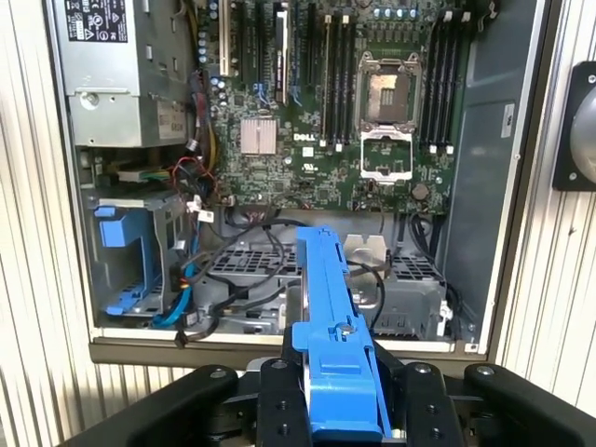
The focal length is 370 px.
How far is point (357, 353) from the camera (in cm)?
11.5
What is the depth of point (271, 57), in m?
0.449
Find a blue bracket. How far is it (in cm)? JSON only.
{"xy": [348, 409], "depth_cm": 9.9}
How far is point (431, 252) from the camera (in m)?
0.516
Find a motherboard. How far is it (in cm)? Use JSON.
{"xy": [336, 97], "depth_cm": 45.4}
